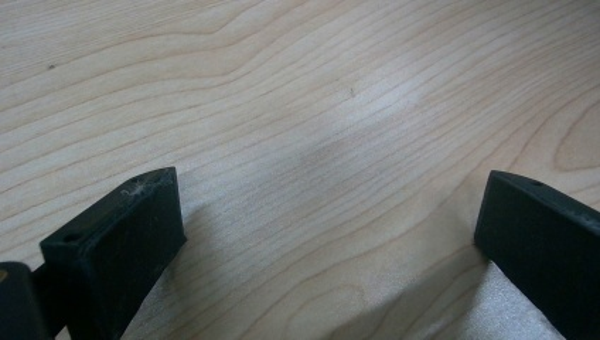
Query: Give the 3D distance separating the spot at (555, 142) and the spot at (556, 322). (in cm)
Result: 7.4
Query: Give the 3D distance separating the spot at (307, 245) and the spot at (561, 140). (in cm)
Result: 10.1
Query: Give the 3D distance separating the spot at (517, 272) and the spot at (136, 245). (in cm)
Result: 8.9
Query: Answer this for the image: the spot at (79, 64) closer to the camera than the spot at (136, 245)?
Result: no
Query: Out of the spot at (561, 140) and the spot at (556, 322), which one is the farther away?
Result: spot at (561, 140)
Query: Work out how far the spot at (517, 272) is from the camera's viewpoint. (in cm)
Result: 7.4
